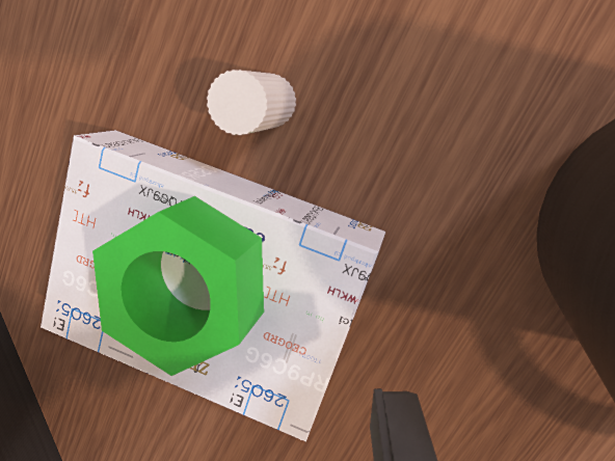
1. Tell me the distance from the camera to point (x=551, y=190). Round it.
about 5 inches
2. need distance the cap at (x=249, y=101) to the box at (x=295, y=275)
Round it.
about 2 inches
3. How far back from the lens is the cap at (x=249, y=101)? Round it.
about 5 inches
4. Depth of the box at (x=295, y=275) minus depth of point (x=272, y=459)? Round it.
about -2 inches
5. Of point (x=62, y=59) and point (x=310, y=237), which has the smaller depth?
point (x=310, y=237)
